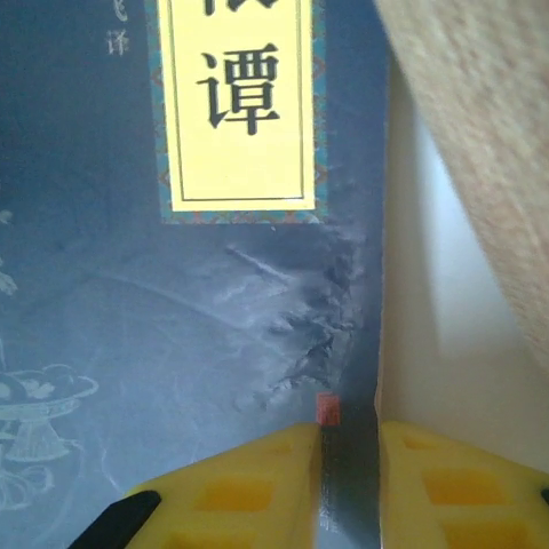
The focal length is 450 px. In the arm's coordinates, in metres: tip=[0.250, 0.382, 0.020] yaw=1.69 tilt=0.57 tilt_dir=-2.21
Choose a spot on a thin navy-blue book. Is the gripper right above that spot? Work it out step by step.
Thin navy-blue book: at (111, 343)
Where the gripper would land: (349, 446)
Offset right in the picture ≈ -0.046 m
Offset up in the picture ≈ 0.022 m
Picture right, in the arm's axes = (cos(yaw), sin(yaw)) = (cos(1.69), sin(1.69)) = (-0.119, 0.993)
Picture up, in the arm's axes = (-sin(yaw), cos(yaw)) = (-0.993, -0.119)
Move = offset right × picture right + offset up × picture up = -0.046 × (-0.119, 0.993) + 0.022 × (-0.993, -0.119) = (-0.016, -0.048) m
New position = tip + move = (0.250, 0.382) + (-0.016, -0.048) = (0.234, 0.334) m
Distance to move = √((-0.016)² + (-0.048)²) = 0.051 m
Lined up (within 0.02 m)? 0.051 ≥ 0.02, so no
